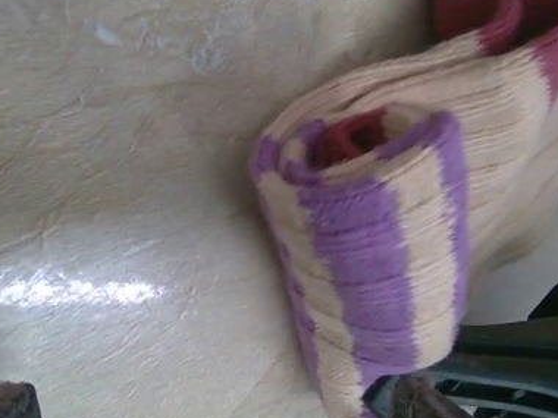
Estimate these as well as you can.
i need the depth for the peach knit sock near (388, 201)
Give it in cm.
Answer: 10.1 cm
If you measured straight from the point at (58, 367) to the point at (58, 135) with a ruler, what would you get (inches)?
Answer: 1.9 in
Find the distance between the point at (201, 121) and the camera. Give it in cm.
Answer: 11.3 cm
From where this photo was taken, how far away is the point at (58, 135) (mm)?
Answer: 95 mm
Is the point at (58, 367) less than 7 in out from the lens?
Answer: yes
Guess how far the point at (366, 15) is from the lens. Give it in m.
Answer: 0.133 m
